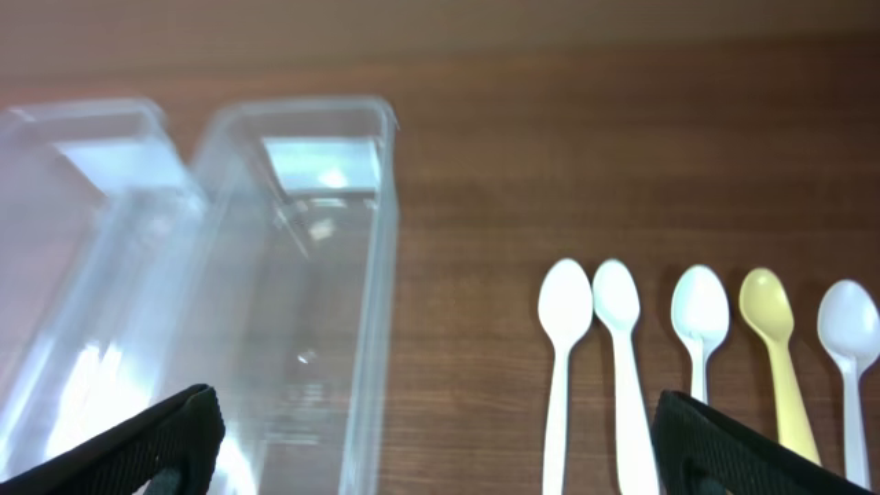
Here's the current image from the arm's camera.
Q: Seen from the wrist camera, if a straight sideways move brings the gripper against the yellow plastic spoon at <765, 308>, which side of the yellow plastic spoon at <765, 308>, right or left, stays untouched?
A: right
Q: Say someone nudges the yellow plastic spoon at <765, 308> straight away from the middle of the picture. Would it slide right or left?
A: right
